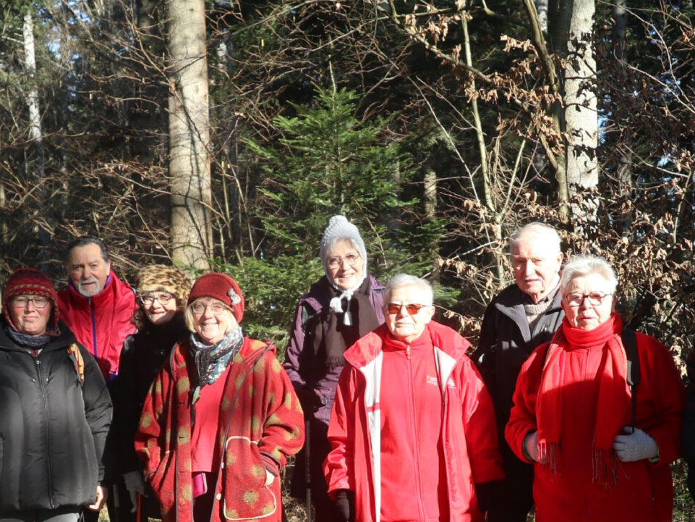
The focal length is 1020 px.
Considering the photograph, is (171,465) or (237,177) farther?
(237,177)

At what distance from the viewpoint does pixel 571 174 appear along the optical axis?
727 cm

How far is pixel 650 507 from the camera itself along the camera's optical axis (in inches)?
167

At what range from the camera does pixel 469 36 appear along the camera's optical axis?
11785 mm

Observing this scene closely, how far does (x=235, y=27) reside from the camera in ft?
41.3

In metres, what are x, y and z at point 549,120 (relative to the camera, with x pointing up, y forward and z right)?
(0.97, 7.11, 1.41)

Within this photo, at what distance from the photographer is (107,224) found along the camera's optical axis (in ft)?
44.4

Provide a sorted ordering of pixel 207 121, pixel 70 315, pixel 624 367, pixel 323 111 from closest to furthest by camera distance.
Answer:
pixel 624 367 → pixel 70 315 → pixel 323 111 → pixel 207 121

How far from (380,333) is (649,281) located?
2.21m

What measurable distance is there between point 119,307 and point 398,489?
2370 mm

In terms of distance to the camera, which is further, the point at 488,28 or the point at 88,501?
the point at 488,28

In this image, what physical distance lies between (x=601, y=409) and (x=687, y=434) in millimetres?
372

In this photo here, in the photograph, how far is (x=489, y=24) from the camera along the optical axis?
43.5 ft

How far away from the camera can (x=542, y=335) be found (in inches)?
191

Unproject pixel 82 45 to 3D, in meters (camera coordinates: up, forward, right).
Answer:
(3.51, 17.50, -4.34)

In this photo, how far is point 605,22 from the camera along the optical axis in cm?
1596

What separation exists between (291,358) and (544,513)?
185 centimetres

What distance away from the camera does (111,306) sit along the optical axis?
6.13 meters

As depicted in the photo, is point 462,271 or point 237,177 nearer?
point 462,271

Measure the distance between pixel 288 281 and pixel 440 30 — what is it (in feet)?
7.73

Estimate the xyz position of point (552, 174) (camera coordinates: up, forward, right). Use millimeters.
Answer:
(762, 9083, 1838)

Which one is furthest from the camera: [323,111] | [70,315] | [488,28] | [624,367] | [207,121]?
[488,28]

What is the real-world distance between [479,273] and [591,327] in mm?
2922
